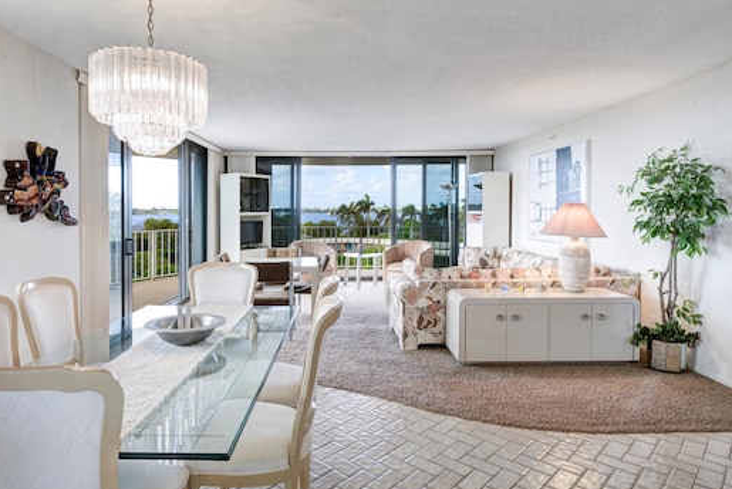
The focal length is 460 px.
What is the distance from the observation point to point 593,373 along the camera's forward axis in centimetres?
389

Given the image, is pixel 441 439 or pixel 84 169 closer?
pixel 441 439

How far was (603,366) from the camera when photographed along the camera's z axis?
4.06 meters

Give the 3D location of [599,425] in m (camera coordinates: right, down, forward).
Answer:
(1.39, 1.09, 2.95)

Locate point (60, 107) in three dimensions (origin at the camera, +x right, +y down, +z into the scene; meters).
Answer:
(-2.22, -0.99, 3.19)

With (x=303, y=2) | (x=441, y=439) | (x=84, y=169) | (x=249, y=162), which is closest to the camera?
(x=303, y=2)

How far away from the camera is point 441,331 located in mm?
4382

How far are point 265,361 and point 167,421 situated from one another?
582 millimetres

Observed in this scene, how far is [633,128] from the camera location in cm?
449

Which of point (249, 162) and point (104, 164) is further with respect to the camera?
point (249, 162)

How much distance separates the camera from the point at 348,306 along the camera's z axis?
246 inches

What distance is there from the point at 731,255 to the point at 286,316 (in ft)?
10.5

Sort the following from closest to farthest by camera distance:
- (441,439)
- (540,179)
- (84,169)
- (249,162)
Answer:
(441,439)
(84,169)
(540,179)
(249,162)

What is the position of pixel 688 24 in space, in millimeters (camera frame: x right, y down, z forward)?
(1832, -1257, 2717)

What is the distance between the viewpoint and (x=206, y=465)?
1.63m

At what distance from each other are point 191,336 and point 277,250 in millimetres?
4613

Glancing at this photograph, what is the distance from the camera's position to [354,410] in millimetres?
3112

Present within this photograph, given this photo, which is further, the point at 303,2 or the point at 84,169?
the point at 84,169

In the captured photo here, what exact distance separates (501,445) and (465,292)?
159cm

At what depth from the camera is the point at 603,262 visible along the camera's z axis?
501 centimetres

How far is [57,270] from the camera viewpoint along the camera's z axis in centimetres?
319

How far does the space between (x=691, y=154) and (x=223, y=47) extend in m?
3.68

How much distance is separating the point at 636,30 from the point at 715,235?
5.91ft
